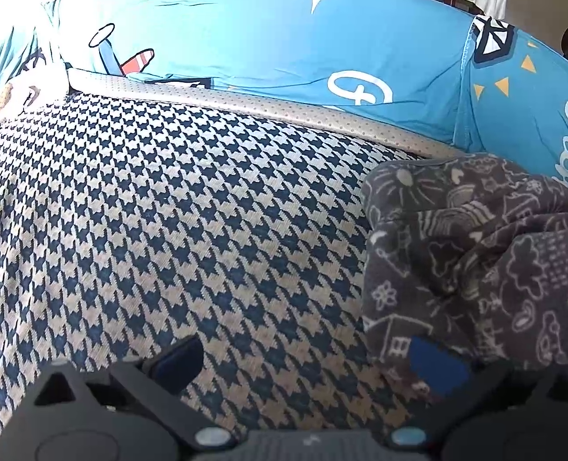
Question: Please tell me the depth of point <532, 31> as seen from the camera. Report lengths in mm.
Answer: 2162 mm

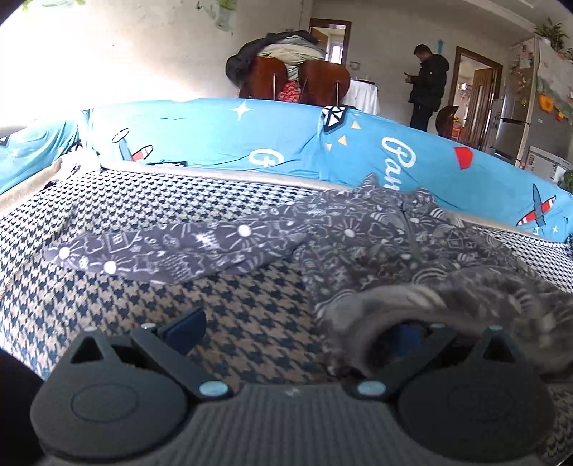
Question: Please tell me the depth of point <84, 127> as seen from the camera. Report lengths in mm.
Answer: 535 mm

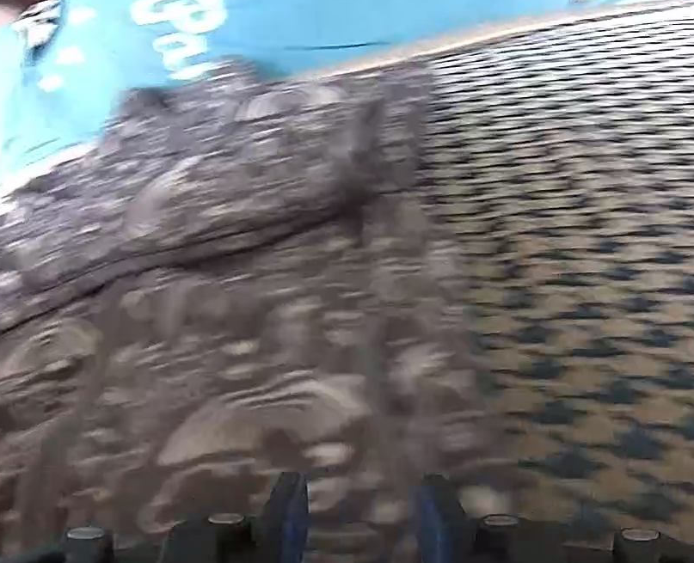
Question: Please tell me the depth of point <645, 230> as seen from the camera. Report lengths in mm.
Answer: 274 mm

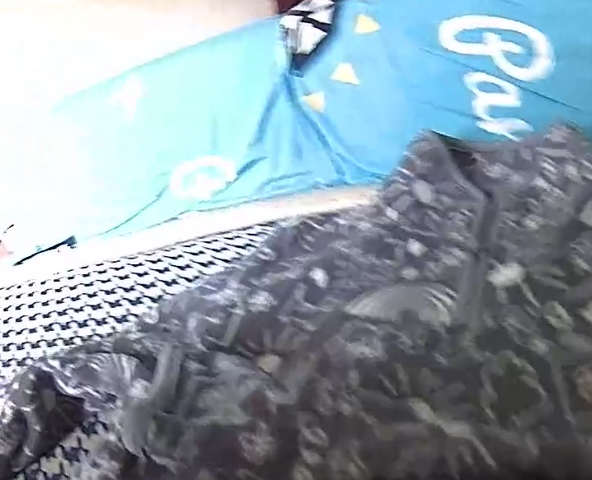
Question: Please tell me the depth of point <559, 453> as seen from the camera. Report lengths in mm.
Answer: 187 mm

